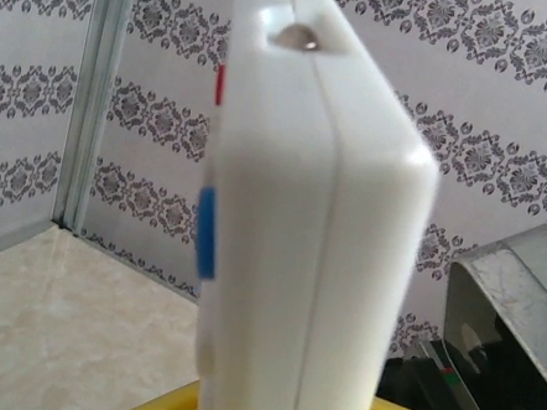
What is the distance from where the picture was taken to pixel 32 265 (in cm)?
64.7

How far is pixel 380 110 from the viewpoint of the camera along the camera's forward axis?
4.5 cm

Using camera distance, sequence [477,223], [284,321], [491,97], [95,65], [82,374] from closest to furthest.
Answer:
[284,321] < [82,374] < [491,97] < [477,223] < [95,65]

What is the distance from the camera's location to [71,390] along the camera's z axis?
0.492 metres

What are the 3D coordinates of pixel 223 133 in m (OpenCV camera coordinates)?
(-0.004, -0.006, 0.041)

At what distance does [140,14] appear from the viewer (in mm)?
695

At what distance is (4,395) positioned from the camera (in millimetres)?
459

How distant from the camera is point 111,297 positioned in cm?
64.8

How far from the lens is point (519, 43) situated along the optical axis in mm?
561

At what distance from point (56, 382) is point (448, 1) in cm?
60.4

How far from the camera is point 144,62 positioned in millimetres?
713

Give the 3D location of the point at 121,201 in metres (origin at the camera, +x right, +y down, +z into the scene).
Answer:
(-0.246, -0.006, 0.788)

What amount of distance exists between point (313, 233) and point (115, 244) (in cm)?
81.8

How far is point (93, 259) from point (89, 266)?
0.023 metres

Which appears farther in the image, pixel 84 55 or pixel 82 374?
pixel 84 55

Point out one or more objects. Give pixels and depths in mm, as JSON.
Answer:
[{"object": "remote", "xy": [303, 243], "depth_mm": 41}]

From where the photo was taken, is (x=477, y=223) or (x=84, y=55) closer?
(x=477, y=223)

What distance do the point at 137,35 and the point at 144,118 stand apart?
116mm
